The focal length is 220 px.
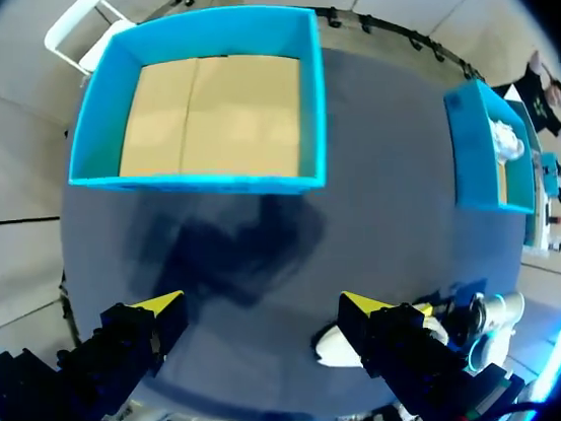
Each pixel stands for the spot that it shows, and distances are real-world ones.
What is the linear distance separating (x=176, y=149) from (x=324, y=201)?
0.939ft

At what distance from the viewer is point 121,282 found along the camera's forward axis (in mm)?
349

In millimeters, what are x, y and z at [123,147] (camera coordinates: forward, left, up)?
(339, 319, 132)

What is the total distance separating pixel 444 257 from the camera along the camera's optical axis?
0.404 m

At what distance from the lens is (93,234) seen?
0.340m

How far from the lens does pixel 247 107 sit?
0.357m

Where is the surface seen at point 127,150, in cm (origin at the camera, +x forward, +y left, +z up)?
(34.1, 30.6, 12.4)

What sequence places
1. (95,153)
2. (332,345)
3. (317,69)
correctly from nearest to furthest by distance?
(317,69) < (95,153) < (332,345)

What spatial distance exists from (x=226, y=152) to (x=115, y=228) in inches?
11.14

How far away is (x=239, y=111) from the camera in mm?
357

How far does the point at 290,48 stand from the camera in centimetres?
32.8

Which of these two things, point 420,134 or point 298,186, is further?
point 420,134

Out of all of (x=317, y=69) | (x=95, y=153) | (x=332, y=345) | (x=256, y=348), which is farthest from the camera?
(x=256, y=348)

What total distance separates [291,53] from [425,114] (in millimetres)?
340

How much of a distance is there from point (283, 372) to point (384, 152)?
0.515m

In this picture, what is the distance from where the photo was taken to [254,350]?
373 millimetres

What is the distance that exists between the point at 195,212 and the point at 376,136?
37.8cm

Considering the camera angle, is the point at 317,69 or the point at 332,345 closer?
the point at 317,69

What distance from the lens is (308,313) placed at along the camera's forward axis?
380 millimetres

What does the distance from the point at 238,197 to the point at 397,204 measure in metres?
0.309

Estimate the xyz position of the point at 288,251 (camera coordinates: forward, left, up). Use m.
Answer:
(0.374, -0.015, -0.071)

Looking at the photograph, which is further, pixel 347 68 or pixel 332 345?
pixel 347 68

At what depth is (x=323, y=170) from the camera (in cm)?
23.4
